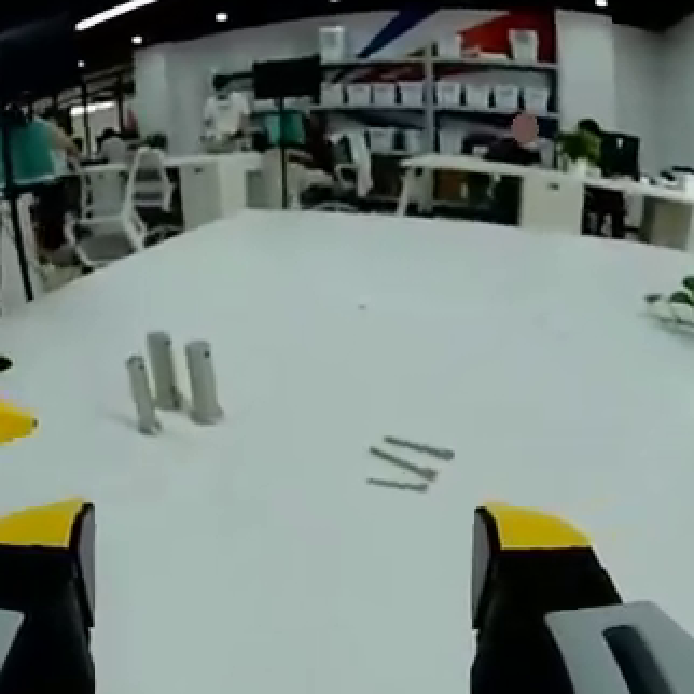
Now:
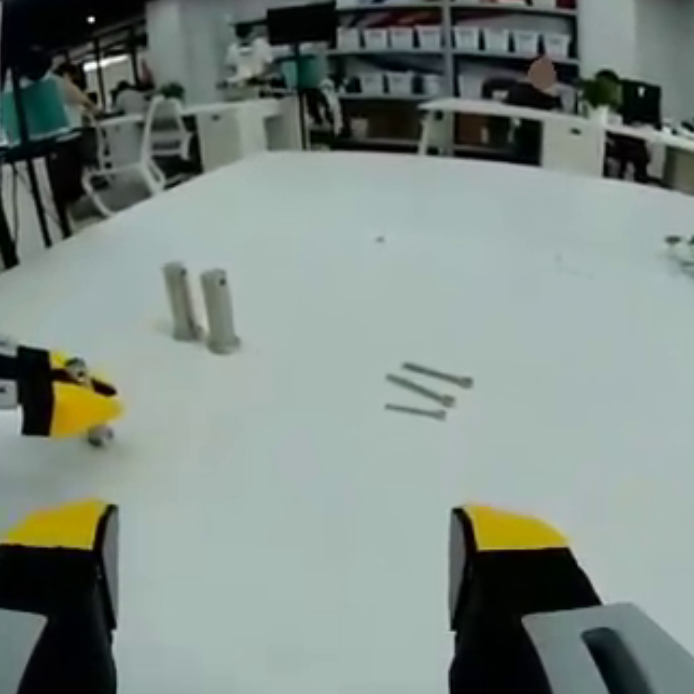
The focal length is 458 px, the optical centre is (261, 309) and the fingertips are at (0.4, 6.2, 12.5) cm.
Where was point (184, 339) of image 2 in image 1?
[165, 407]
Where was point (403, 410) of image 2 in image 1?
[386, 484]
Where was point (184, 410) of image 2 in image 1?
[165, 482]
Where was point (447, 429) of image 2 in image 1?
[429, 501]
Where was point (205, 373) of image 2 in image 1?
[187, 446]
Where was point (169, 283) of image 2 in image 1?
[152, 351]
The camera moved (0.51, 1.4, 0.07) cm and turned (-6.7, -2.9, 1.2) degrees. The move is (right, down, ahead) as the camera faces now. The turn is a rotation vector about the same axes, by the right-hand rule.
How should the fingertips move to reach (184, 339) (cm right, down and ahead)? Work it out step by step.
Match in image 1: (165, 407)
Lens distortion: too large to triangulate
Depth by eye ≈ 38.2 cm
Right of the camera = (x − centre x) × depth / focal length = (184 − 261) × 38.2 / 458 = -6.4 cm
Down from the camera = (y − centre y) × depth / focal length = (339 − 309) × 38.2 / 458 = 2.5 cm
Offset = (right, down, depth) − fingertips = (-6.4, 2.5, 38.2) − (0.4, 6.2, 12.5) = (-6.8, -3.7, 25.7) cm
Between the fingers? no
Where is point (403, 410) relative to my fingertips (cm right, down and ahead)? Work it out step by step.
Match in image 1: (386, 484)
Lens distortion: too large to triangulate
Depth by eye ≈ 27.9 cm
Right of the camera ≈ 9.2 cm
Down from the camera ≈ 6.5 cm
Offset = (right, down, depth) − fingertips = (9.2, 6.5, 27.9) − (0.4, 6.2, 12.5) = (8.8, 0.3, 15.4) cm
Between the fingers? no
